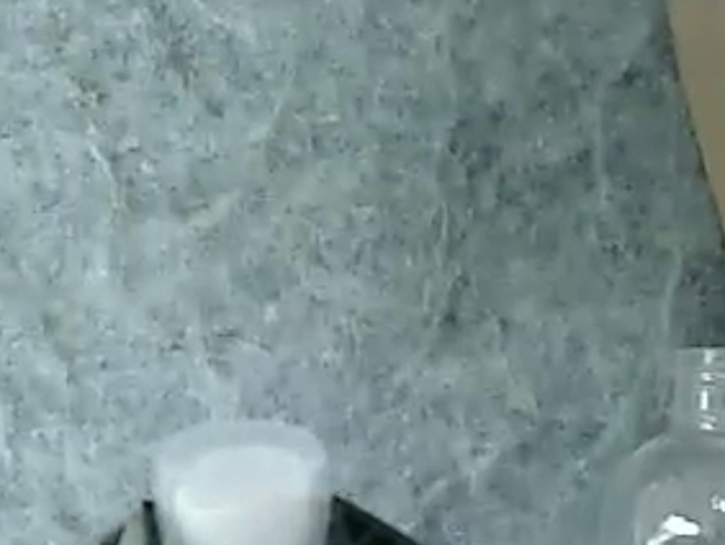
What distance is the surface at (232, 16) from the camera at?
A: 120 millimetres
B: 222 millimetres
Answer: B
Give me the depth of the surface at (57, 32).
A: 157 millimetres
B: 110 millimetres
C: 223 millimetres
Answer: C
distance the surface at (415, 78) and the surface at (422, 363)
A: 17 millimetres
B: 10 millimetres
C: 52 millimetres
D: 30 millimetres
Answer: C
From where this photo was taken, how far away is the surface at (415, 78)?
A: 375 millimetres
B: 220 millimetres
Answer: B
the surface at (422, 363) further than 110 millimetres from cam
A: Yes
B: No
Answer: A
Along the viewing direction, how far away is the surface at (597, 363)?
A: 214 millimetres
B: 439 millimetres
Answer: A
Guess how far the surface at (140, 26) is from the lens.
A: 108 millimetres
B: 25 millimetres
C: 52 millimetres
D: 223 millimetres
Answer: D
